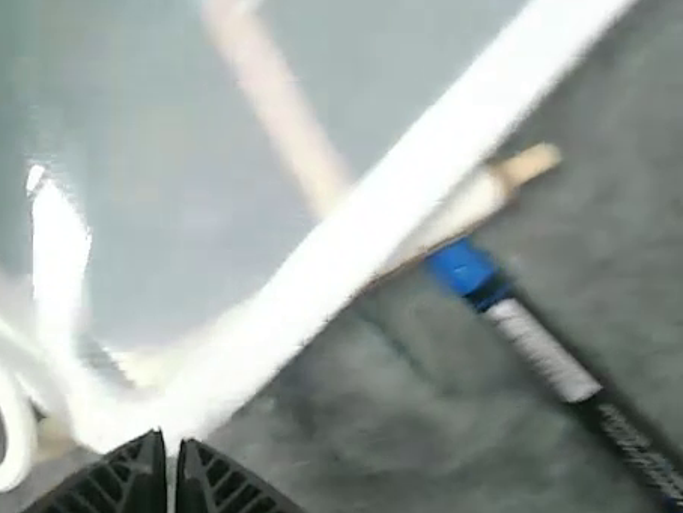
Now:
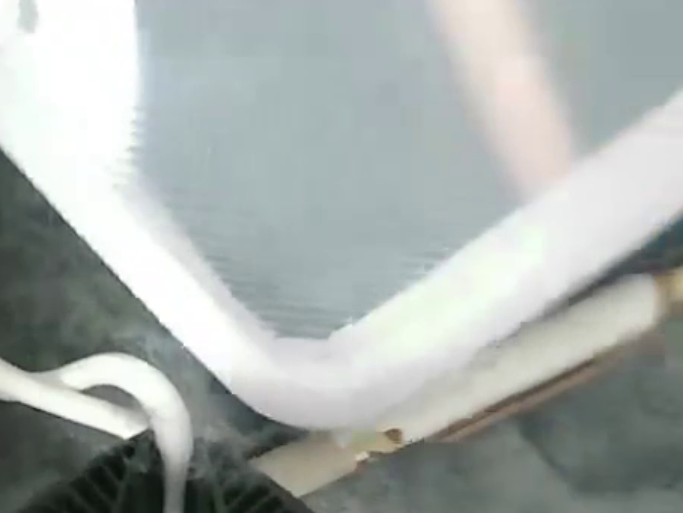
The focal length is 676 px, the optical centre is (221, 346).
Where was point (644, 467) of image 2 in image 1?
[496, 375]
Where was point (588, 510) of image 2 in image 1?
[450, 416]
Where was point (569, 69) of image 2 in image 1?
[408, 38]
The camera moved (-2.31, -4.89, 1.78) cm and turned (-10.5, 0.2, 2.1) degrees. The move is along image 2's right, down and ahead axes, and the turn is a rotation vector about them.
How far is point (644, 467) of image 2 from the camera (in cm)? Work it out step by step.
In image 1: (496, 375)
Lens distortion: small
Corrected for the turn = (496, 375) rotated by (10.5, -0.2, -2.1) degrees = (495, 240)
Disparity in y = 240 − 467 = -227 px
Pixels from centre = 240 − 346 = -106 px
Depth = (focal length × move down − pixels from centre × move ahead) ÷ disparity = (676 × (-4.89) − (-106) × 1.78) ÷ (-227) = (-3305.64 − (-188.68)) ÷ (-227) = -3116.96 ÷ (-227) = 13.7 cm
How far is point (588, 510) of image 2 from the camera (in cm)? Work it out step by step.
In image 1: (450, 416)
Lens distortion: small
Corrected for the turn = (450, 416) rotated by (10.5, -0.2, -2.1) degrees = (447, 283)
Disparity in y = 283 − 510 = -227 px
Pixels from centre = 283 − 346 = -63 px
Depth = (focal length × move down − pixels from centre × move ahead) ÷ disparity = (676 × (-4.89) − (-63) × 1.78) ÷ (-227) = (-3305.64 − (-112.14)) ÷ (-227) = -3193.5 ÷ (-227) = 14.1 cm
